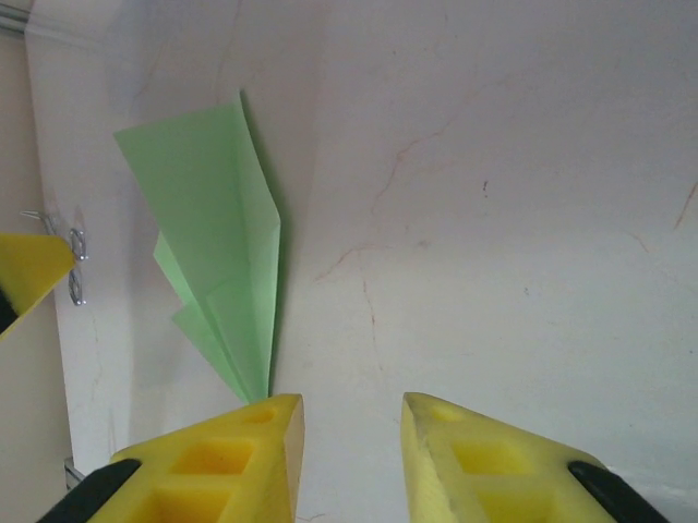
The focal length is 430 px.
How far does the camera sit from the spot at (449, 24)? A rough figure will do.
166 millimeters

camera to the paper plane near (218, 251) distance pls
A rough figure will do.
265 millimeters

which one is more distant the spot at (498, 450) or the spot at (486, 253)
The spot at (486, 253)

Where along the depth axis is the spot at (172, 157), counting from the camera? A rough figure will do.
257 millimeters

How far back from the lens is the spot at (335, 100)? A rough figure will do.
213 millimeters

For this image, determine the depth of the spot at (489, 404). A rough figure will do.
165 millimeters

